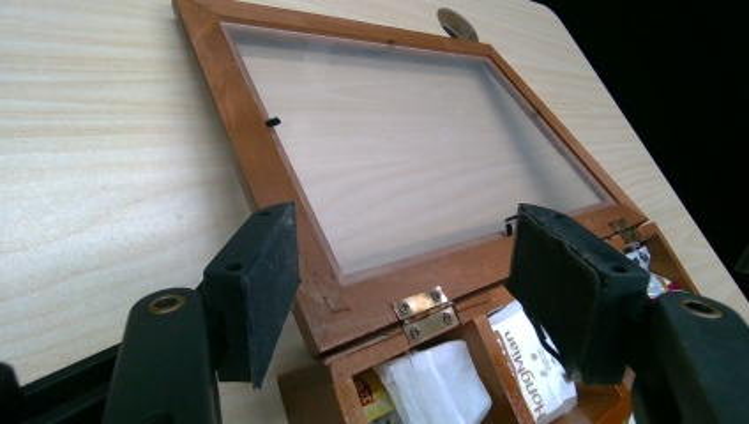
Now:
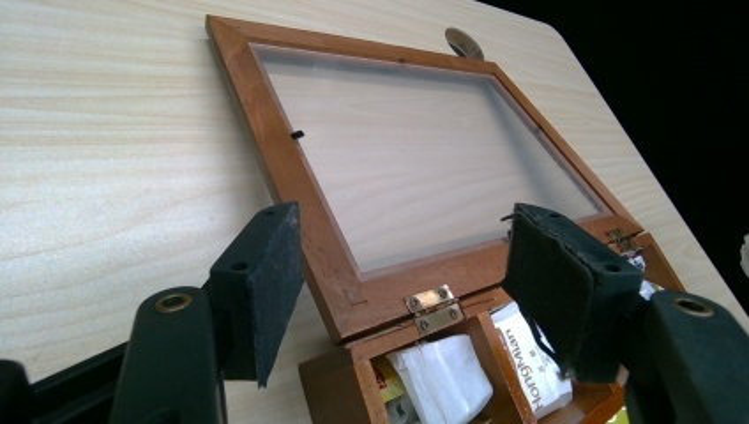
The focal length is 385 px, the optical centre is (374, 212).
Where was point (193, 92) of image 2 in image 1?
[158, 77]
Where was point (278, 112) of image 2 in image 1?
[251, 97]
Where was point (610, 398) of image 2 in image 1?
[617, 404]
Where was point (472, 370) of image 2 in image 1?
[468, 379]
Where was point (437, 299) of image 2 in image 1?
[429, 303]
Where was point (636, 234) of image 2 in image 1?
[641, 223]
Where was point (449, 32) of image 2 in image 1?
[441, 13]
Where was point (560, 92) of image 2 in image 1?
[558, 76]
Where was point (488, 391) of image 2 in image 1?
[486, 403]
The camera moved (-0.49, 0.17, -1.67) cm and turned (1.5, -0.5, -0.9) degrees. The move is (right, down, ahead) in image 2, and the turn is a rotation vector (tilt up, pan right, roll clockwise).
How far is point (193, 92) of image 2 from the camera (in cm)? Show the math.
Same point in image 1: (158, 77)
Lens distortion: small
With the camera's turn undone = (158, 77) rotated by (-1.5, 0.5, 0.9) degrees = (166, 86)
Parallax in x = 166 - 193 = -27 px
Pixels from centre = 166 - 374 = -208 px
Depth = (focal length * move right - pixels from centre * move ahead) / parallax = (385 * (-0.49) - (-208) * (-1.67)) / (-27) = (-188.65 - 347.36) / (-27) = -536.01 / (-27) = 19.9 cm
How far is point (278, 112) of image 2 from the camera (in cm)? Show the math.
Same point in image 1: (251, 97)
Lens distortion: small
With the camera's turn undone = (251, 97) rotated by (-1.5, 0.5, 0.9) degrees = (257, 106)
Parallax in x = 257 - 278 = -21 px
Pixels from centre = 257 - 374 = -117 px
Depth = (focal length * move right - pixels from centre * move ahead) / parallax = (385 * (-0.49) - (-117) * (-1.67)) / (-21) = (-188.65 - 195.39) / (-21) = -384.04 / (-21) = 18.3 cm
